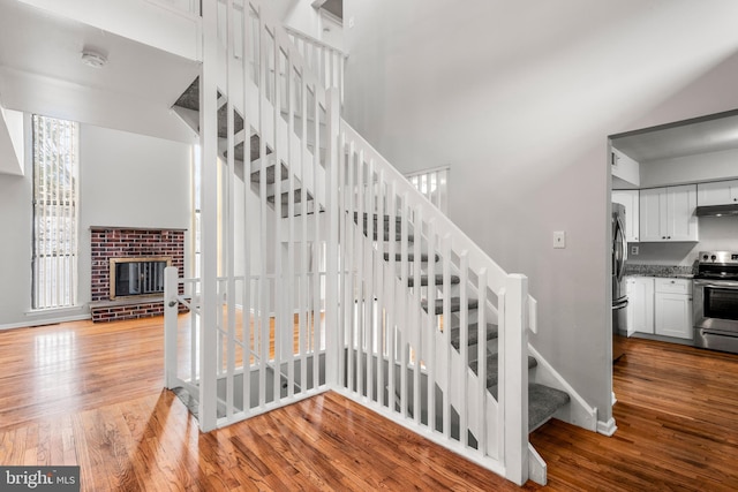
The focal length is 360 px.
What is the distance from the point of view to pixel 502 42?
2.85 m

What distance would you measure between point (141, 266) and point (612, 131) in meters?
6.81

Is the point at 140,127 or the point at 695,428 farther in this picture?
the point at 140,127

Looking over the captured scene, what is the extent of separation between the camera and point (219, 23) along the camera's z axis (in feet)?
7.89

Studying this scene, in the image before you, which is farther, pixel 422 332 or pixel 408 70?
pixel 408 70

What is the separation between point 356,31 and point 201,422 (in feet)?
14.1

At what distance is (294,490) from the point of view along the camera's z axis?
170cm

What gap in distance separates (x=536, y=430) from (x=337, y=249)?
189 centimetres

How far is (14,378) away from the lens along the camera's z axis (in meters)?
3.22

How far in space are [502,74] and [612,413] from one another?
2.68 metres

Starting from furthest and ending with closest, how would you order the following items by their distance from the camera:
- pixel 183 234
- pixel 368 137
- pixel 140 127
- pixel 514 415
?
pixel 183 234 > pixel 368 137 > pixel 140 127 > pixel 514 415

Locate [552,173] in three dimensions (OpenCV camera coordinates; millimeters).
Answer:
(1328, -524, 2572)

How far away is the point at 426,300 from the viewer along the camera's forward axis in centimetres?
254

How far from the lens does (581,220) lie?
95.8 inches

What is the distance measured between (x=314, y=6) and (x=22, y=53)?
4.00 meters

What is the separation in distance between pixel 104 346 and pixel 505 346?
15.3 ft

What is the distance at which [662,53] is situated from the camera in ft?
6.91

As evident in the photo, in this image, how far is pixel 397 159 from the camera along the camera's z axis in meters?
3.76

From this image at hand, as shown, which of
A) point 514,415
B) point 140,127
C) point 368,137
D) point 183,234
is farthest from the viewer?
point 183,234

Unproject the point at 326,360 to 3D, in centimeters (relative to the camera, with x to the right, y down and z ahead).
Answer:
(-35, 94, 292)

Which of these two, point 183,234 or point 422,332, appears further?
point 183,234

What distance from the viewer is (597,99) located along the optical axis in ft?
7.74

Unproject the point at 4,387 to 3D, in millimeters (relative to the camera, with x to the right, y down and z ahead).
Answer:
(-3066, 1192, 2994)
